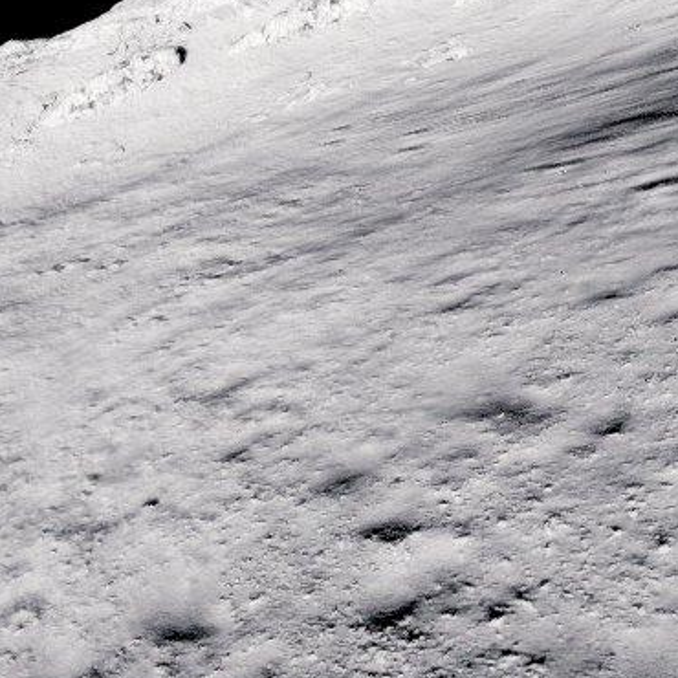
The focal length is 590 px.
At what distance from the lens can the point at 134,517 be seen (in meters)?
7.91

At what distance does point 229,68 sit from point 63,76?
17701 mm

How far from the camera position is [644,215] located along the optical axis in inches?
400

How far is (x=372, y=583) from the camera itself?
5.20 meters

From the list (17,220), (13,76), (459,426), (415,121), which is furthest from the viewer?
(13,76)

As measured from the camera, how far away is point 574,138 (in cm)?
1613

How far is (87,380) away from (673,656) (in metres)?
12.9

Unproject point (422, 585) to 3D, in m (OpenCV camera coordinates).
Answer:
(0.72, 2.18, 4.98)

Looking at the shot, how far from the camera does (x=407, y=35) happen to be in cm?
4283

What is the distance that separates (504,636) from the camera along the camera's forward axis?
4262 millimetres

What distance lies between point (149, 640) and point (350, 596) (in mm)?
2294

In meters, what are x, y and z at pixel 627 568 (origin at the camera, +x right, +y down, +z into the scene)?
(2.15, 1.75, 4.46)

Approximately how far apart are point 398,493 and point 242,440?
10.5ft

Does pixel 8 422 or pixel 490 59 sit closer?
pixel 8 422

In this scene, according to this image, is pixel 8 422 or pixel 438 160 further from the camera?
pixel 438 160

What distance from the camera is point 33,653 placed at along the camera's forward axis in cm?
614

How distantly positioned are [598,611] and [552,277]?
5872 mm

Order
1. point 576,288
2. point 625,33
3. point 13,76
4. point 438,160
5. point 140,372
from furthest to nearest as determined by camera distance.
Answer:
point 13,76 > point 625,33 > point 438,160 > point 140,372 > point 576,288

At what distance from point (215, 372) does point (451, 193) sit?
25.3 ft

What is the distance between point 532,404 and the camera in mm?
6733

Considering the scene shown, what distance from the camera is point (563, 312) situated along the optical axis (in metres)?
8.24

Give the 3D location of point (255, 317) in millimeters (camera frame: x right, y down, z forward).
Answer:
(-1853, -386, 12755)

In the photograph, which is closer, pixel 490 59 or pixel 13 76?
pixel 490 59
